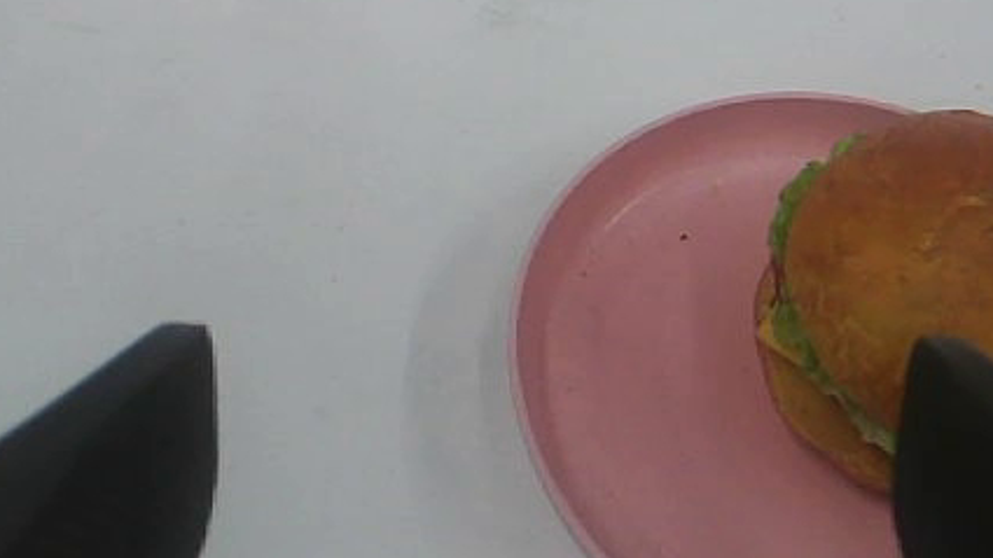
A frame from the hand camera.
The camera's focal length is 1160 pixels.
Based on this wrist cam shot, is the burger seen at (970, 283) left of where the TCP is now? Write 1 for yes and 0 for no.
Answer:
0
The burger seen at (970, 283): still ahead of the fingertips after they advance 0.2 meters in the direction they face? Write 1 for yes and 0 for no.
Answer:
0
